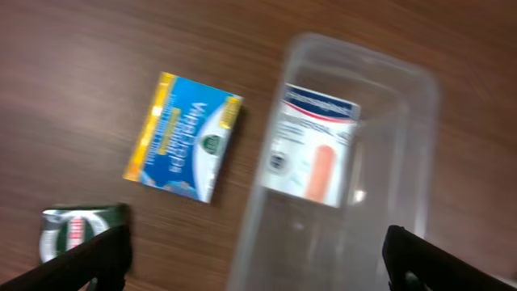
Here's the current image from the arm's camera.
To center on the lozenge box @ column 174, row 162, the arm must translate left.
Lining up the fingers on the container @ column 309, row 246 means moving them 5.6 centimeters right and 15.2 centimeters down.
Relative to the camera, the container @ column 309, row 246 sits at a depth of 28.5 centimeters.
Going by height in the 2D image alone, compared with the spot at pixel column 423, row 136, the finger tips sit lower.
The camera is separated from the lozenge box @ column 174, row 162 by 24.8 centimeters.
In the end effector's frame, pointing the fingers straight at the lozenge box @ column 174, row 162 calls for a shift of 7.9 centimeters left and 5.0 centimeters down.
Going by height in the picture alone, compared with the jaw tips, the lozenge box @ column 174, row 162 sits higher.
